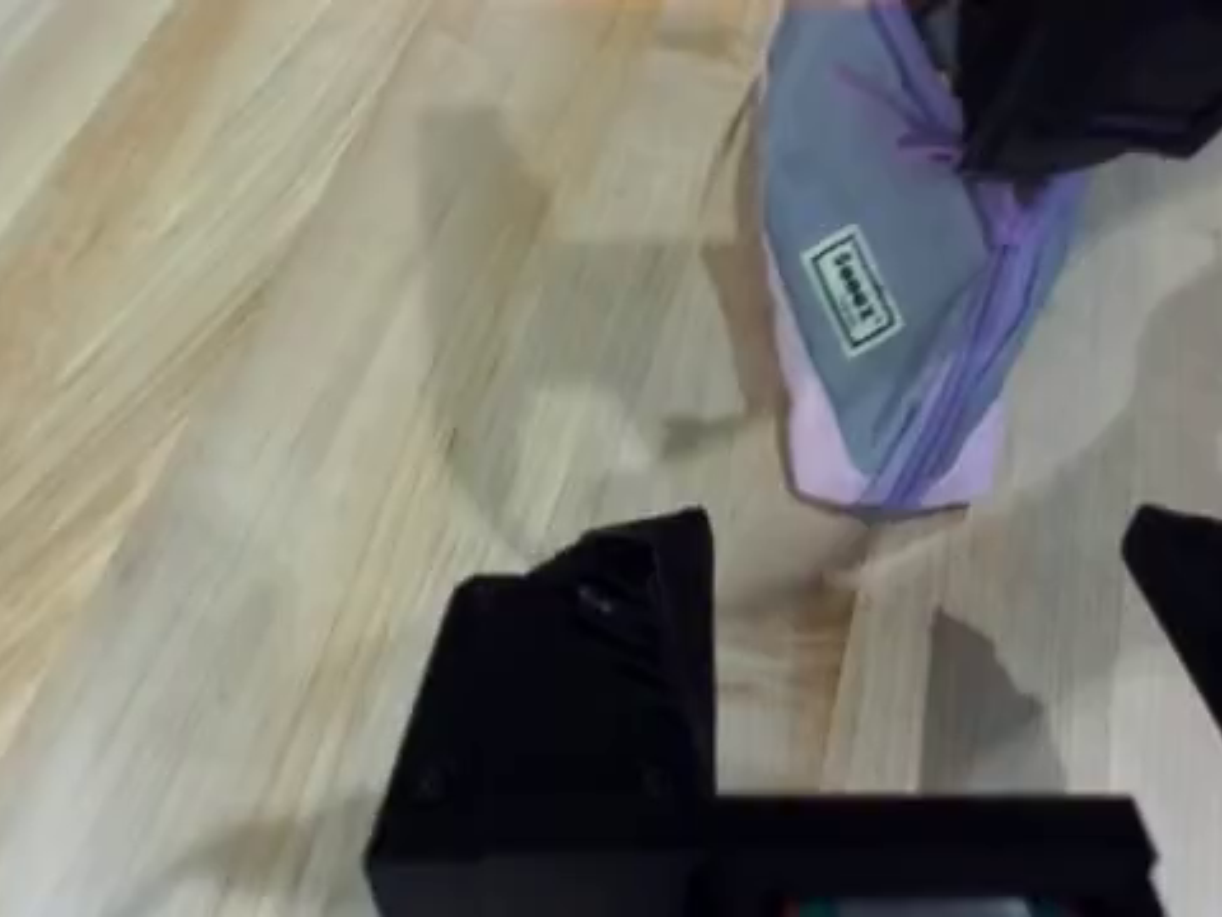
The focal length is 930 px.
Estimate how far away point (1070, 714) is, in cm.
30.4
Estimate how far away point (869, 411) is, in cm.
28.9
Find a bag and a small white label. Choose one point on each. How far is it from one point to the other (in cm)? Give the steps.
Bag: at (917, 250), depth ~ 28.1 cm
Small white label: at (838, 263), depth ~ 29.8 cm
Difference in the image plane ~ 2.2 cm
Depth difference = 29.8 - 28.1 = 1.7 cm
Straight-line distance = sqrt(difference in the image plane**2 + depth difference**2) = sqrt(2.2**2 + 1.7**2) = 2.8 cm
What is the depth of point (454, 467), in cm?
31.0
